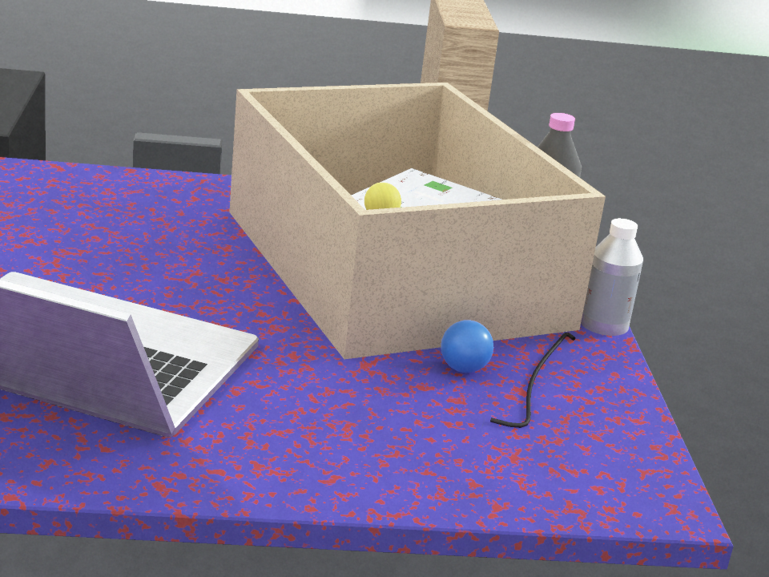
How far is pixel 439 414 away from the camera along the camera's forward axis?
134.2 cm

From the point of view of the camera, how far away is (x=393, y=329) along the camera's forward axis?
1433 mm

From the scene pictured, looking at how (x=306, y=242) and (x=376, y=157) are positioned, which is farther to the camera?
(x=376, y=157)

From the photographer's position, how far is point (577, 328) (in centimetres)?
154.4

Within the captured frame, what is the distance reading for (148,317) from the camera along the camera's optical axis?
143.5 centimetres

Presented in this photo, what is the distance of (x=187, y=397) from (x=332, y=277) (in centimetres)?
22.7

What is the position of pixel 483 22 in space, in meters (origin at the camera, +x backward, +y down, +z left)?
(-4.189, -0.845, -0.315)

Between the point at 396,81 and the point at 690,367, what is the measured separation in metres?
2.274

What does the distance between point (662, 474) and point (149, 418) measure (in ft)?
1.636

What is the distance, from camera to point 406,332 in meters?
1.442

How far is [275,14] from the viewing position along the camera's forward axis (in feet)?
19.463

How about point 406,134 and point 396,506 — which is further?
point 406,134

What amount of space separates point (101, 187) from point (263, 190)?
0.928 ft

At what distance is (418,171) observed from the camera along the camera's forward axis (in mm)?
1666

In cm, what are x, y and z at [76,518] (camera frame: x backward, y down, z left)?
(-114.1, 20.0, 26.7)

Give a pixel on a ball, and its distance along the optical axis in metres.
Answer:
(467, 346), 1.391 metres

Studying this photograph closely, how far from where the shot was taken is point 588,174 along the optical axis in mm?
4520

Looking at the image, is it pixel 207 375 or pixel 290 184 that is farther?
pixel 290 184
